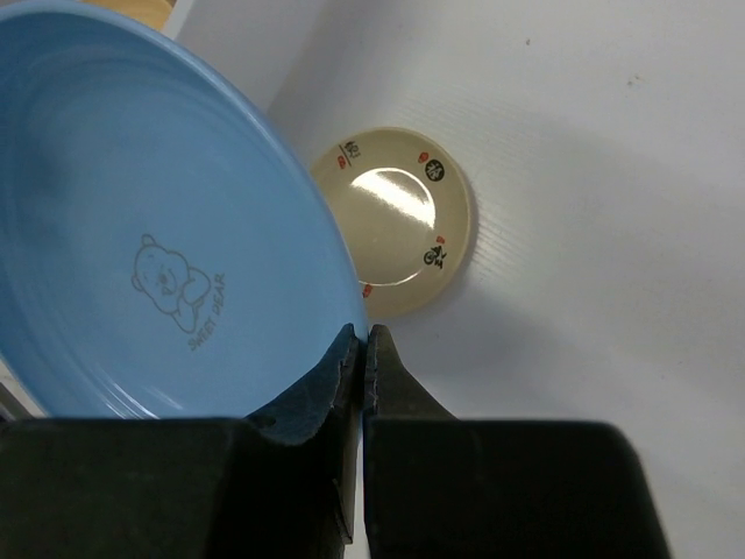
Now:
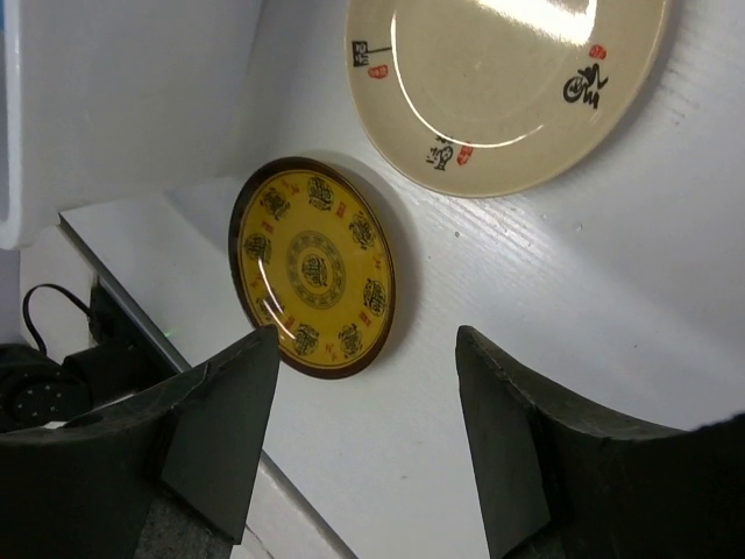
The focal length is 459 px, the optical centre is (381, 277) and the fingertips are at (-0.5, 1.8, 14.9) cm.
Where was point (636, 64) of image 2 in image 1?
[459, 247]
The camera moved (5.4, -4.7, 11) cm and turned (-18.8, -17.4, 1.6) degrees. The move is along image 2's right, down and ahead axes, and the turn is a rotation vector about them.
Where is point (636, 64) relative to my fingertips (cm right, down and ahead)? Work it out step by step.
In image 1: (459, 247)
Lens distortion: small
Without the rotation = (459, 247) rotated by (18.8, 17.4, -1.6) degrees = (628, 67)
Parallax in x = 628 - 636 = -8 px, too small to triangulate
Estimated depth ≈ 17.7 cm
Right of the camera = (x - centre x) · depth / focal length = (636 - 381) · 17.7 / 459 = 9.8 cm
Down from the camera = (y - centre y) · depth / focal length = (64 - 277) · 17.7 / 459 = -8.2 cm
From the fingertips = (right, down, depth) - fingertips = (9.8, -8.2, 17.7) - (-0.5, 1.8, 14.9) = (10.3, -10.0, 2.8) cm
Between the fingers? no
